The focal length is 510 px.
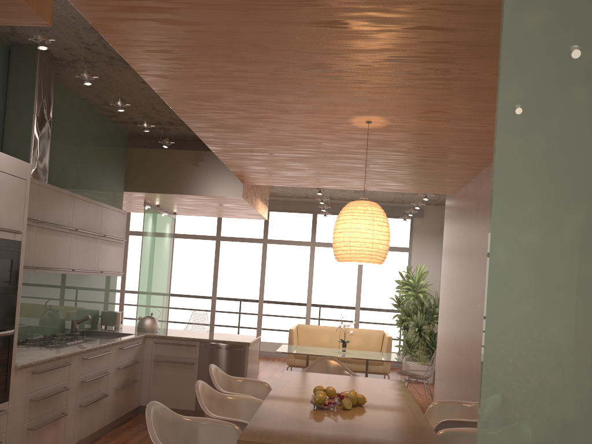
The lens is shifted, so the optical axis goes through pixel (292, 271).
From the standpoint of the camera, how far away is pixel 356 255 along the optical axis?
138 inches

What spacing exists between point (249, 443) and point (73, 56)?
12.1ft

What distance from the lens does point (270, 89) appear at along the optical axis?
10.5ft

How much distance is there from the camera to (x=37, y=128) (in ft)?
13.9

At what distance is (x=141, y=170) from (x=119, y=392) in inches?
114

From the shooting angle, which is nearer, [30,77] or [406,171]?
[30,77]

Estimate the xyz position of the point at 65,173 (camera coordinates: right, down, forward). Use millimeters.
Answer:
(-2314, -999, 5211)

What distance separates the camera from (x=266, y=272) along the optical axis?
35.6 feet

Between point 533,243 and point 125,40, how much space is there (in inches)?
96.7

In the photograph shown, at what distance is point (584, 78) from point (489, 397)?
0.63 meters

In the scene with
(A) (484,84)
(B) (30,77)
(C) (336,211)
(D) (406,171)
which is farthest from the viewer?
(C) (336,211)

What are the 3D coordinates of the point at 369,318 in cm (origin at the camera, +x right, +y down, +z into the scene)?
(161, 97, 1060)

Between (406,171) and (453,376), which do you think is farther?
(453,376)

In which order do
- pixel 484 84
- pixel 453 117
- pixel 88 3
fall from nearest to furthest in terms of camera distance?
1. pixel 88 3
2. pixel 484 84
3. pixel 453 117

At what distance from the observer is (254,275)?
10.9m

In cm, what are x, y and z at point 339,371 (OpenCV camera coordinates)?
(48, 101, 516)

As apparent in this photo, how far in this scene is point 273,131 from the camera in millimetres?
4107

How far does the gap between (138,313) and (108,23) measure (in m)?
5.42

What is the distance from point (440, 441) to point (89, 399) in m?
3.22

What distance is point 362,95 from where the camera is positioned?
3212 millimetres

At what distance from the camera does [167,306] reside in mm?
8647

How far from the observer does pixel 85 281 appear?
575 centimetres

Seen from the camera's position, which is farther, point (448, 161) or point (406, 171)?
point (406, 171)
